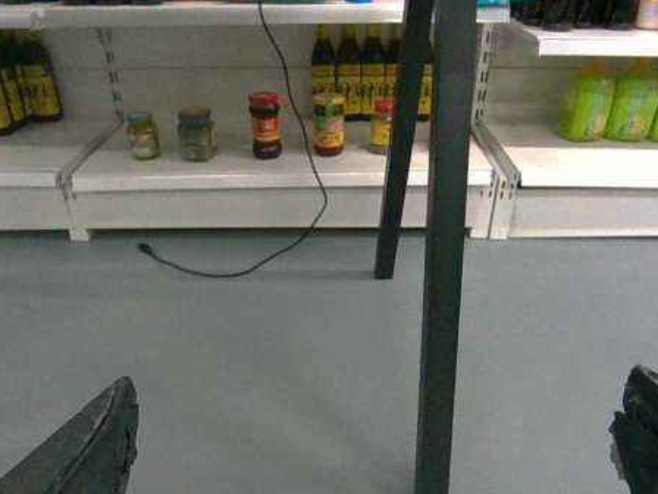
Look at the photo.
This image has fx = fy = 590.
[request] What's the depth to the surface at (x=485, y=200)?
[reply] 1.33 m.
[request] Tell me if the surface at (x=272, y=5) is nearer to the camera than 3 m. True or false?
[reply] True.
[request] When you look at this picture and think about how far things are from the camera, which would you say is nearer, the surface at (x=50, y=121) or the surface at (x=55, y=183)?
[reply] The surface at (x=55, y=183).
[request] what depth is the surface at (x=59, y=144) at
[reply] 1.41 m.
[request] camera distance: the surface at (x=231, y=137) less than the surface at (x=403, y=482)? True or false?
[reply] False.
